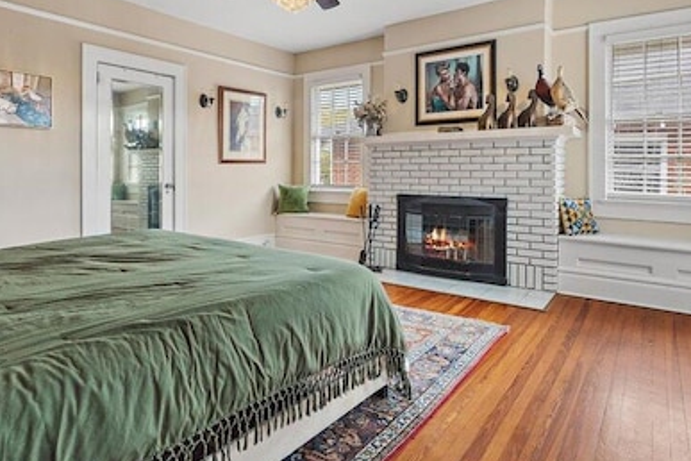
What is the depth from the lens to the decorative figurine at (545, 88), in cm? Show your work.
Opposite edges: (537, 66), (554, 106)
Real span parallel to the image plane ≈ 37.4 cm
Apparent span = sqrt((554 - 537)^2 + (106 - 66)^2) = 43 px
Focal length ≈ 470 px
Depth = focal length * real span / apparent span = 470 * 37.4 / 43 = 408.8 cm
